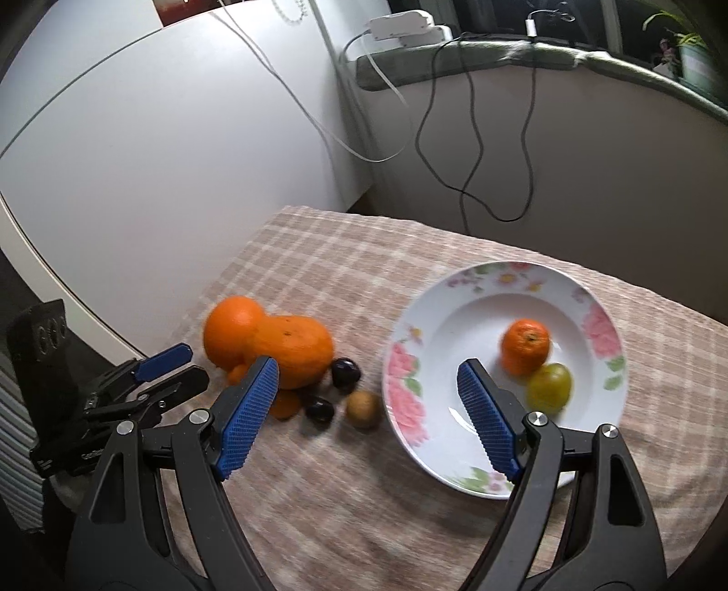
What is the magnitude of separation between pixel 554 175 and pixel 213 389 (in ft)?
1.974

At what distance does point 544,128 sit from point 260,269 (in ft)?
1.623

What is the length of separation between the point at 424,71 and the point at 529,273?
0.401 m

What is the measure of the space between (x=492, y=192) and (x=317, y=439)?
0.514 metres

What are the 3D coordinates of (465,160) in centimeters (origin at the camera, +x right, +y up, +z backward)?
(18.8, 23.9, -46.5)

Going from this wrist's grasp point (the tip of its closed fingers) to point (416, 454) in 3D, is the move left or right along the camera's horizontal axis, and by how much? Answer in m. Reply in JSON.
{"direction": "right", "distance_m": 0.029}

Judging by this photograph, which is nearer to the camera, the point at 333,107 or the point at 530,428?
the point at 530,428

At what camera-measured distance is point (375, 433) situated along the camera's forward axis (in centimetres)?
18.8

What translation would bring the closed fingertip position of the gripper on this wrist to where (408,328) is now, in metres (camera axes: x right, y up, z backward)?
(0.031, 0.006, -0.075)

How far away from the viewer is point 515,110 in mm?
340

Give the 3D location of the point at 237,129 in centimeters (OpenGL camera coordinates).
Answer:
(-20.2, 25.0, -36.1)

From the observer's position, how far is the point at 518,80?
0.974 feet

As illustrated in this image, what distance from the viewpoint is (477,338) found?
0.678ft

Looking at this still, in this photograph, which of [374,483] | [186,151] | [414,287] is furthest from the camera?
[186,151]

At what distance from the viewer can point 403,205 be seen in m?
0.664

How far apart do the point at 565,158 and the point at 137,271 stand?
69.3 centimetres

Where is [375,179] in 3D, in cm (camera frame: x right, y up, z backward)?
(2.5, 26.8, -66.0)

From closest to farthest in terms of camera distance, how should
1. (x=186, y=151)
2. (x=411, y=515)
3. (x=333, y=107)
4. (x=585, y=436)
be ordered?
1. (x=585, y=436)
2. (x=411, y=515)
3. (x=186, y=151)
4. (x=333, y=107)

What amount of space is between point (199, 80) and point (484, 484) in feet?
1.778

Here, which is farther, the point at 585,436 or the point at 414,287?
the point at 414,287

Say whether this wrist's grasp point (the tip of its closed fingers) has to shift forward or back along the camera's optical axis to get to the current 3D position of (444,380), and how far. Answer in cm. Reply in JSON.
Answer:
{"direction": "forward", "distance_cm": 6.3}

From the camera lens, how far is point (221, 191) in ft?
1.241

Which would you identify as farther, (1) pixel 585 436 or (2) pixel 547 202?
(2) pixel 547 202

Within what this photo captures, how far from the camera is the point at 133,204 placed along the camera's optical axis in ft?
0.881

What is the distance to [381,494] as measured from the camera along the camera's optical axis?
154 mm

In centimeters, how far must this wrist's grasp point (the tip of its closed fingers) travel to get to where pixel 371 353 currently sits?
10.6

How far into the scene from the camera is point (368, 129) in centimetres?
55.8
